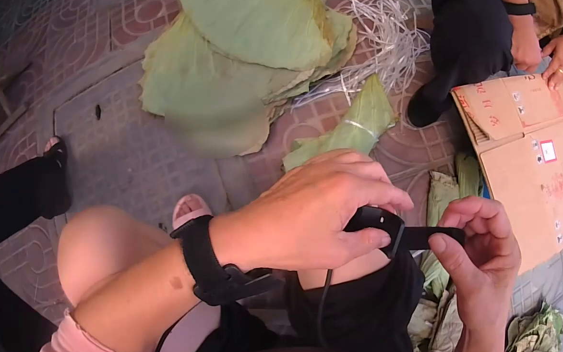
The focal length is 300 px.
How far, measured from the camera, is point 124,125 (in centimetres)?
77.7

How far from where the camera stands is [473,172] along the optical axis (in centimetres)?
64.3

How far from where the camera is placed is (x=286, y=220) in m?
0.19

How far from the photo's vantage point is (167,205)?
721 millimetres

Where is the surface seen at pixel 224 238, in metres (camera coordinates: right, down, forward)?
(-0.037, 0.040, 0.185)

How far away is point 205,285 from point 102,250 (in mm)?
120

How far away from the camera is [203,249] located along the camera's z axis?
7.06 inches

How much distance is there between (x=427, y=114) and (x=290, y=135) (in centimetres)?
36.6

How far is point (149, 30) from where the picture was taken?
0.83 m

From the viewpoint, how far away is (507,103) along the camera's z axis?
474mm

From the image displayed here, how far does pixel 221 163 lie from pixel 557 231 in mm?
817

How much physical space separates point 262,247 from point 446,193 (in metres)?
0.64

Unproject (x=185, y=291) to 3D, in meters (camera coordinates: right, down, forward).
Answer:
(-0.065, 0.074, 0.177)

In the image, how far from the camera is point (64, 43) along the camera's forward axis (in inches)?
34.71

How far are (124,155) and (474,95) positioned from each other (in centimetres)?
87.9

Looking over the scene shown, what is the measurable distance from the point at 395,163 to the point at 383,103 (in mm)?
161

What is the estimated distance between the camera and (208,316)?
348 millimetres

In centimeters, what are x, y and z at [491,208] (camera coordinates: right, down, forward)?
(16.9, 2.1, 19.5)
